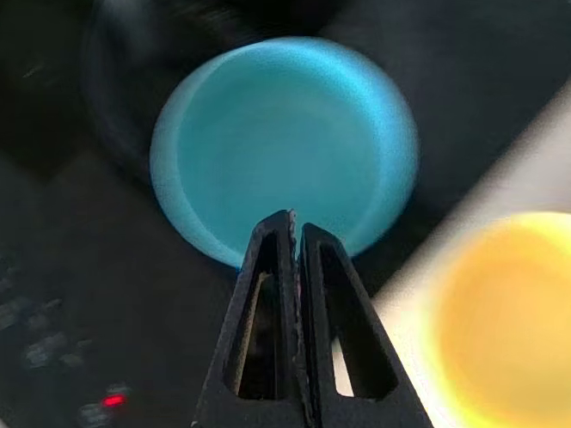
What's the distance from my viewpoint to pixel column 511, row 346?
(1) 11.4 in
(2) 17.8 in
(1)
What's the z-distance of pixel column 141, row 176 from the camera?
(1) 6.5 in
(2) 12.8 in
(2)
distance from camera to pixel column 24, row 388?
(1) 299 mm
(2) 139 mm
(1)
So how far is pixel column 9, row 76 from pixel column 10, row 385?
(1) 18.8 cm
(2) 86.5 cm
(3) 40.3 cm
(1)
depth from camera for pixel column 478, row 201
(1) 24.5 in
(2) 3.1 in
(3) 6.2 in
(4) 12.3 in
(4)
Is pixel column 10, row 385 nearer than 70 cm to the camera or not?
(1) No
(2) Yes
(2)
